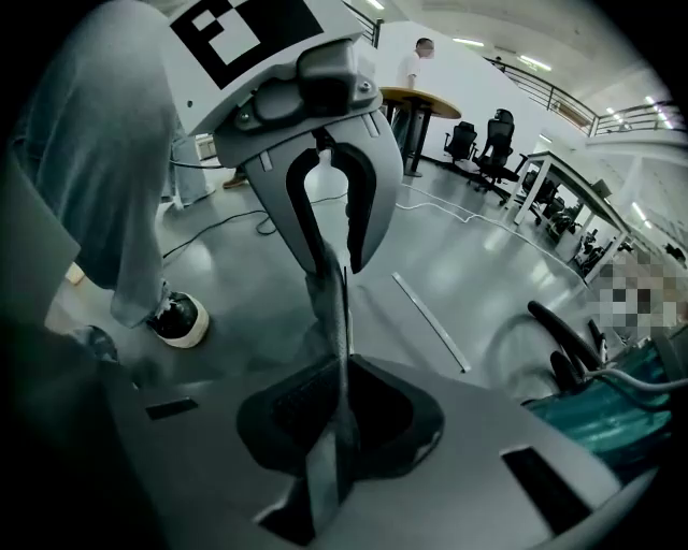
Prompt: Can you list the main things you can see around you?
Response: I can see gripper jaws, a person's leg and shoe, office chairs, tables, cables on a shiny floor, and a person standing in the background.

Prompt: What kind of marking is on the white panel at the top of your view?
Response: A black and white square marker pattern

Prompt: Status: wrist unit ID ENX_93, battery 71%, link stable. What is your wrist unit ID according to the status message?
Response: My wrist unit ID is ENX_93.

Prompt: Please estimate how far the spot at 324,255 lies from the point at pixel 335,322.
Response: Approx. 51 mm

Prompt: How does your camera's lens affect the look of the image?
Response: Fisheye distortion with dark corners

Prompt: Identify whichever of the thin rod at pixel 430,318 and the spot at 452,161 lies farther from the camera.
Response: The spot at 452,161

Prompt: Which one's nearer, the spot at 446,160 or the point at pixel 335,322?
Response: The point at pixel 335,322

